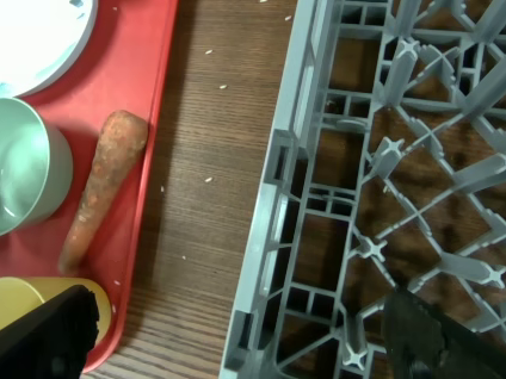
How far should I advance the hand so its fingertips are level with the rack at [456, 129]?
The along-axis distance from the fingertips to the rack at [456, 129] works out to 7.3 inches.
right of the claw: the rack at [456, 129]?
yes
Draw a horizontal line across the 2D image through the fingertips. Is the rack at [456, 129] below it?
No.
